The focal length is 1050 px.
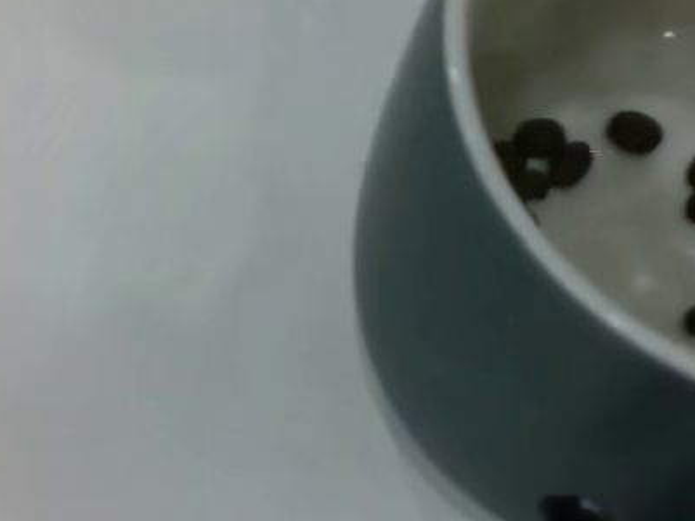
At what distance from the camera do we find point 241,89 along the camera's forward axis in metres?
0.202

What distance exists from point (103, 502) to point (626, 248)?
10.4 cm

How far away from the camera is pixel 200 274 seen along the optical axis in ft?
0.625

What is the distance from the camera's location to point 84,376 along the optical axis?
0.184 metres

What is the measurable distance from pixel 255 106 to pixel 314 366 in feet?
0.169

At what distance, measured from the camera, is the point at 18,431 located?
181 millimetres

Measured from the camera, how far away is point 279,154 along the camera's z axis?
0.649ft

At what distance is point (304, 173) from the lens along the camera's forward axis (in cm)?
19.7

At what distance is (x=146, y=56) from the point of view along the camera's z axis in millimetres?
203

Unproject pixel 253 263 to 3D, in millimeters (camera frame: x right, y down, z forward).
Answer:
(-17, 1, 191)

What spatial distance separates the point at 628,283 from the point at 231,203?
7.4 cm

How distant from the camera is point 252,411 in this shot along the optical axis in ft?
0.601

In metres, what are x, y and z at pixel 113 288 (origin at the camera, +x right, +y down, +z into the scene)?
(-0.042, 0.005, 0.189)

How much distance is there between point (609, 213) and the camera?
0.199 metres

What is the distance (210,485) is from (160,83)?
77 millimetres

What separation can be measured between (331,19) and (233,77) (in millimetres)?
23

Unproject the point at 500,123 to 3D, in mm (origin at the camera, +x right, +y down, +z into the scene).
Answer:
(29, -26, 201)

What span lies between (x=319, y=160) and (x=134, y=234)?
0.037 meters
